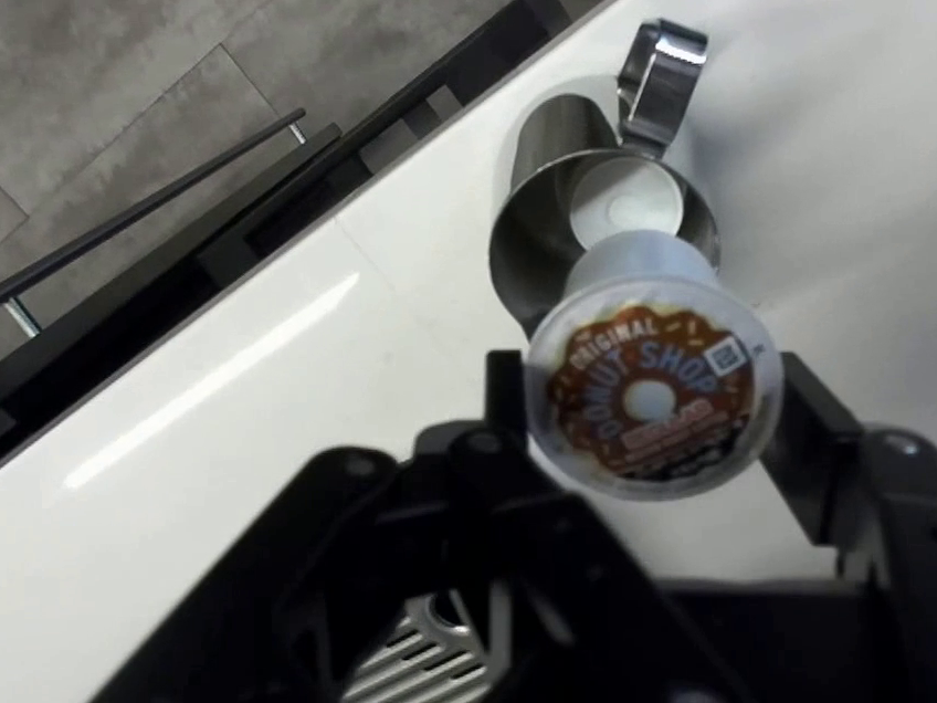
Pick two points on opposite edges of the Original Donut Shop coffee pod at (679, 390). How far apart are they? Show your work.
True size ≈ 4.8 cm
Edges: (552, 313), (766, 443)
Apparent size = √((766 - 552)² + (443 - 313)²) = 250 px
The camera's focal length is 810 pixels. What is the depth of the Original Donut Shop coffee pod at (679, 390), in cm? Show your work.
Distance = focal length × true size / apparent size = 810 × 4.8 / 250 = 15.6 cm
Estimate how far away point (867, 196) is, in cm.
30.0
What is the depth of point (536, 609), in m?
0.086
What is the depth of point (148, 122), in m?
1.208
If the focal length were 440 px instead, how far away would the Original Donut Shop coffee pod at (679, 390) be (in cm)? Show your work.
Distance = focal length × true size / apparent size = 440 × 4.8 / 250 = 8.4 cm
